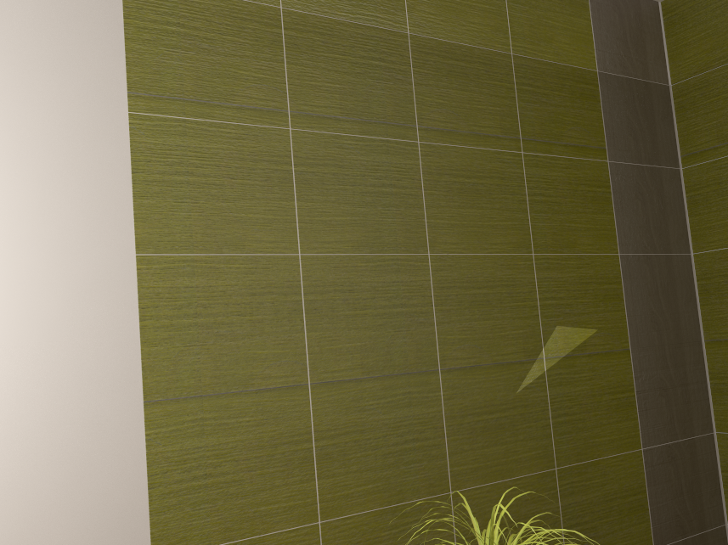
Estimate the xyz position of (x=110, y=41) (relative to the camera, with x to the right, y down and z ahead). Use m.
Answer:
(-0.73, -0.67, 2.18)

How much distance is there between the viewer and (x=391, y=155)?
2.67m

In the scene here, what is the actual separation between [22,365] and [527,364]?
177 centimetres

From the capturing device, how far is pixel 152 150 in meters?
2.21

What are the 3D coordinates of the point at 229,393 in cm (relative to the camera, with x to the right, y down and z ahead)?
(-40, 36, 223)

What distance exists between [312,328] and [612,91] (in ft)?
6.23

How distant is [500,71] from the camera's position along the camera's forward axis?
3018mm

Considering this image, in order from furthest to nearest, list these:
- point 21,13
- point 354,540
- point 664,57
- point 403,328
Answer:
point 664,57
point 403,328
point 354,540
point 21,13

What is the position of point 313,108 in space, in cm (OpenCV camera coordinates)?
(-17, -55, 252)

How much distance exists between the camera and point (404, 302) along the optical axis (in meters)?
2.62

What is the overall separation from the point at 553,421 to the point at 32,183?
2.02 meters

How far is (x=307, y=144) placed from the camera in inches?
98.0

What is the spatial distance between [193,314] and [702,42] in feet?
8.92

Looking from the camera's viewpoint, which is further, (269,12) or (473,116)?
(473,116)

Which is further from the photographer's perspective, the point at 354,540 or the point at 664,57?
the point at 664,57

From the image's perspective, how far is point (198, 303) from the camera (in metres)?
2.22

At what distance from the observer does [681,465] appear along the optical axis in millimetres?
3301

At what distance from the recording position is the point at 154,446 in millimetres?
2097

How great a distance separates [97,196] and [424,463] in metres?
1.36

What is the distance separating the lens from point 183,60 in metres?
2.30

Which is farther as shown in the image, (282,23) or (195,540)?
(282,23)

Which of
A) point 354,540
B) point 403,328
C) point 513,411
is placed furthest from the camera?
point 513,411

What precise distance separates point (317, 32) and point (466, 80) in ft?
2.16
